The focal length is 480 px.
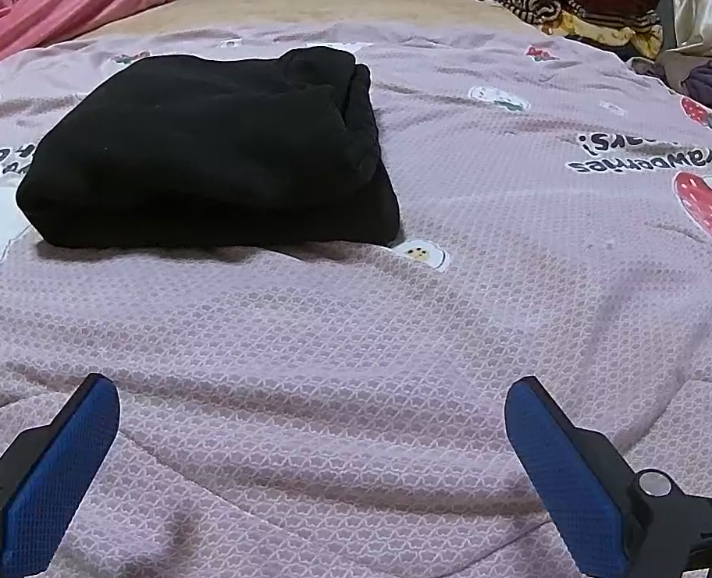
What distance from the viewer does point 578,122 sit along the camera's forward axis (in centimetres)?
37.7

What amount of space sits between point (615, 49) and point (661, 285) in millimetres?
1706

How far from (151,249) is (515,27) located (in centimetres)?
95.3

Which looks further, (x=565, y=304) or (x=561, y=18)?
(x=561, y=18)

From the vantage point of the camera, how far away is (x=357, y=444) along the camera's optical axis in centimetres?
15.1

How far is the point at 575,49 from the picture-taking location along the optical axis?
2.122 feet

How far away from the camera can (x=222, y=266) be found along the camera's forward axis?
0.718ft

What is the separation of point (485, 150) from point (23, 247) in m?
0.318

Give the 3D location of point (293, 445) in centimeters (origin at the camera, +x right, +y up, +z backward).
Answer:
(-1.9, -5.1, -14.9)

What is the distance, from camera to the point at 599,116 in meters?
0.437

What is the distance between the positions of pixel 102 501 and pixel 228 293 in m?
0.104

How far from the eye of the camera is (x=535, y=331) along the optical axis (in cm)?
18.7

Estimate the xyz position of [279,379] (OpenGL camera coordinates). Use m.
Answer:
(-0.027, -0.032, -0.166)

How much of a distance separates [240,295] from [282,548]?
0.110m

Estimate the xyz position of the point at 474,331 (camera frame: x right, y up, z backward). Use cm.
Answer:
(4.8, -1.7, -18.8)

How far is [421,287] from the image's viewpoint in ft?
0.688

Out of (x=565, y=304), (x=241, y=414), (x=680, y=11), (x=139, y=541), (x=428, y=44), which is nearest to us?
(x=139, y=541)

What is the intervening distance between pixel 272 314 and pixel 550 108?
15.34 inches

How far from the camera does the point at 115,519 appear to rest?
12.2 cm

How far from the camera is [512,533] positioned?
0.131 m

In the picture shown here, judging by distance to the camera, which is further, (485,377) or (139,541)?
(485,377)

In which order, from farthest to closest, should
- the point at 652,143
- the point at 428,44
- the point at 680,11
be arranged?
the point at 680,11 → the point at 428,44 → the point at 652,143

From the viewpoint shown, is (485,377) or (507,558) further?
(485,377)
